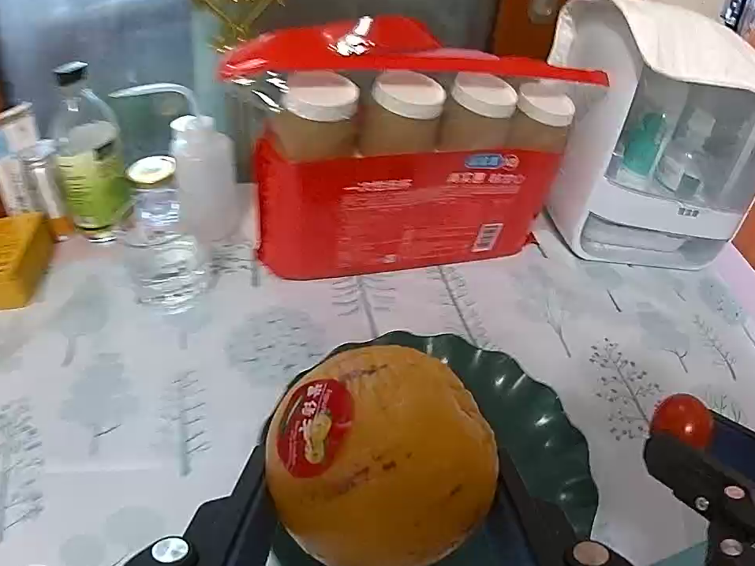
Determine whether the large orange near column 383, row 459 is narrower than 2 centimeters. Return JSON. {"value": false}
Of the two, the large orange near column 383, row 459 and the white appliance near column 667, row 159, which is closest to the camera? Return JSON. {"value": "large orange"}
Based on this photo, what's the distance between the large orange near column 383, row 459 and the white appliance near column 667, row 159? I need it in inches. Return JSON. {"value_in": 20.5}
